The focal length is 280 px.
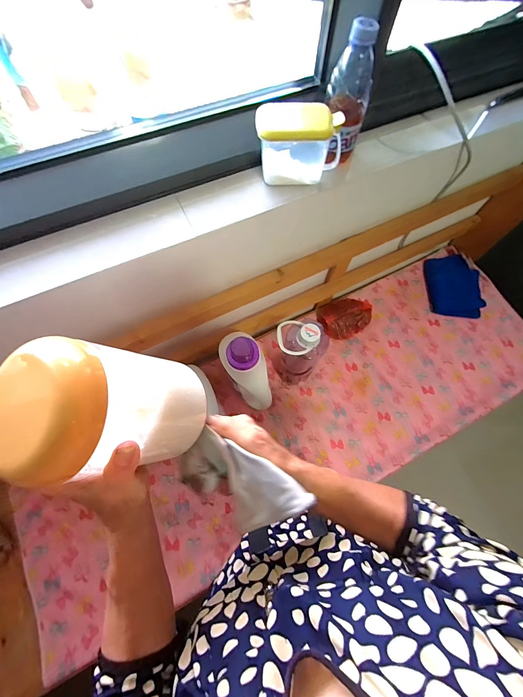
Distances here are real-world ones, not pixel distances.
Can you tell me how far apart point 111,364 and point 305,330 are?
14.98 inches

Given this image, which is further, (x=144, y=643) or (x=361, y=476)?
(x=361, y=476)

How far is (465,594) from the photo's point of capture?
0.205 m

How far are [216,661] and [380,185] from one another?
2.207 feet

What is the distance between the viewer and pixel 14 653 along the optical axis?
61.1 cm

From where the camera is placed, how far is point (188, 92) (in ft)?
5.935

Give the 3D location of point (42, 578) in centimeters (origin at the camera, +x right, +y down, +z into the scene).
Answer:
(-49.1, 51.6, 63.7)

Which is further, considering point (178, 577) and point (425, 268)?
point (425, 268)

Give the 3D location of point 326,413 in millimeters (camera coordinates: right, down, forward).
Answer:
(178, 180, 784)

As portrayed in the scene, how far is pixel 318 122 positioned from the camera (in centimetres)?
40.0

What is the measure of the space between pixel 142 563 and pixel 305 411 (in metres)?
0.572

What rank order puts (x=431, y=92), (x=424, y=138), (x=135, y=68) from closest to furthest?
1. (x=431, y=92)
2. (x=424, y=138)
3. (x=135, y=68)

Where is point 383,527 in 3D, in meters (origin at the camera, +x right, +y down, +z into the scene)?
(0.131, 0.194, 0.307)

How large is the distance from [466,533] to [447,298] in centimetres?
84.2

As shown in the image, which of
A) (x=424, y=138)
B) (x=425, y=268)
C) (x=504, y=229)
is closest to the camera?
(x=424, y=138)

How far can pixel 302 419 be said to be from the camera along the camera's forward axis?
77.9 centimetres

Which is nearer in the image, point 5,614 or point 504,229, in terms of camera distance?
point 5,614

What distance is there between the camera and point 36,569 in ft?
2.095

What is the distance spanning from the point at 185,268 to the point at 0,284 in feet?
0.902

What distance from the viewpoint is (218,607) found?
0.277m

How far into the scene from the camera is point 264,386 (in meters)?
0.614

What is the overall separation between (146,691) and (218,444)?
0.683ft

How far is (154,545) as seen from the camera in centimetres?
27.7
